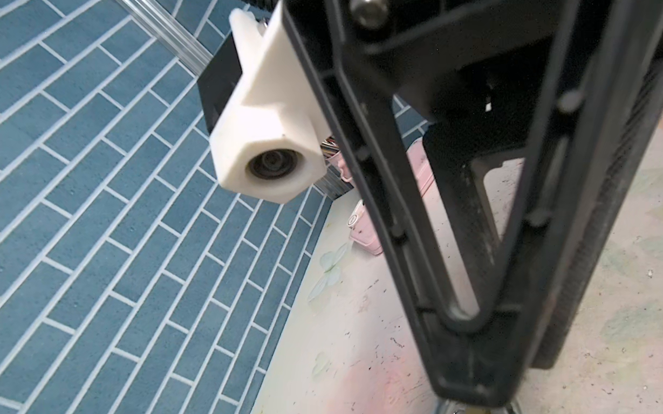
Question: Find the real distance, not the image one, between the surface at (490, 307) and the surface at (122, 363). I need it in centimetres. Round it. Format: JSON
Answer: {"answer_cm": 60}

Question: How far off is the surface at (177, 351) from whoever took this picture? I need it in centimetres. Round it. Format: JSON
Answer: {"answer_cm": 58}

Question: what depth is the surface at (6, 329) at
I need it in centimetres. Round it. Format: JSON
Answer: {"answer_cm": 48}

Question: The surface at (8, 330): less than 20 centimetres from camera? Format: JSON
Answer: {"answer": false}

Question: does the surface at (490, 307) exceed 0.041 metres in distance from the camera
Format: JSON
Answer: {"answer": true}

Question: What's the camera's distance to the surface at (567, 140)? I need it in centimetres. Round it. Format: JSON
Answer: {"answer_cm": 5}

